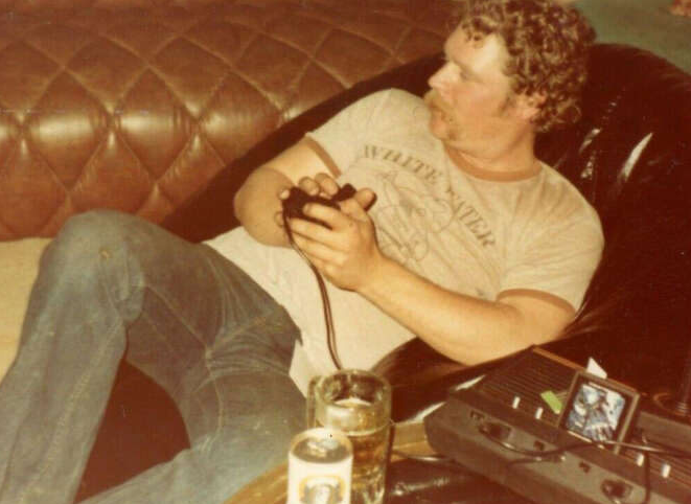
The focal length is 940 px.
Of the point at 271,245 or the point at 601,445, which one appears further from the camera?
the point at 271,245

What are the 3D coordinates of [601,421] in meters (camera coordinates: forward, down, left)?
(1.09, 0.20, -0.30)

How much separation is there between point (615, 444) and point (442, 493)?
0.27 m

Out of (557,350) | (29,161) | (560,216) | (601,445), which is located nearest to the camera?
(601,445)

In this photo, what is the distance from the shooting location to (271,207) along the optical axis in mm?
1764

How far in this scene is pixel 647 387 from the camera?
1261 millimetres

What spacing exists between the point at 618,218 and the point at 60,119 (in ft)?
5.27

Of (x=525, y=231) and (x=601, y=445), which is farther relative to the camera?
(x=525, y=231)

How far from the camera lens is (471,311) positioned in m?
1.52

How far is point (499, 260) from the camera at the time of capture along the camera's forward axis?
5.63 feet

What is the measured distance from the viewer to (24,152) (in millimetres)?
2651

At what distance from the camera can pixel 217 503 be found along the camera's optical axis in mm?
1347

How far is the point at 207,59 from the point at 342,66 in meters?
0.40

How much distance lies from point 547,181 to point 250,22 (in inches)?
57.7

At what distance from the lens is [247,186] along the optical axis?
6.02 feet

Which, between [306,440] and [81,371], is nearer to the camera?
[306,440]

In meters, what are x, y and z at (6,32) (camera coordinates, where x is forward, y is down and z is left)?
(2.80, -0.64, 0.99)

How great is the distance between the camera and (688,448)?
1084 mm

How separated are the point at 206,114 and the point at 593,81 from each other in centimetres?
120

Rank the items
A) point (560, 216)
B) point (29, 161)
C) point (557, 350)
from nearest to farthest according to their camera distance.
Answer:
point (557, 350), point (560, 216), point (29, 161)

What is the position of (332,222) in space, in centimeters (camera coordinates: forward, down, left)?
(150, -5, 2)

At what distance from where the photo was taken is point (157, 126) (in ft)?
8.83

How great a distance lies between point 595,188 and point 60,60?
163 cm
